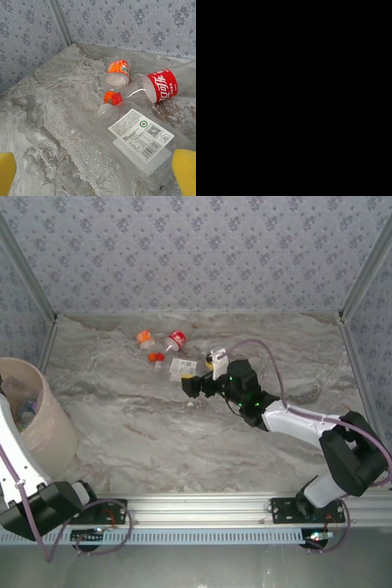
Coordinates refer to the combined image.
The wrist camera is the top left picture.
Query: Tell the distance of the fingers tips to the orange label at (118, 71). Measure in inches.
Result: around 12.3 in
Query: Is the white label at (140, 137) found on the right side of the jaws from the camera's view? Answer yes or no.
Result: yes
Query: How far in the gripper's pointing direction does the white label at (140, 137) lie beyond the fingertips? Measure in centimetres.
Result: around 12.6 cm
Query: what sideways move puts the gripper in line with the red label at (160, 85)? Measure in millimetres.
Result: right 134 mm
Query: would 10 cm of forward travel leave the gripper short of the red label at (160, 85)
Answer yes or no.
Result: yes
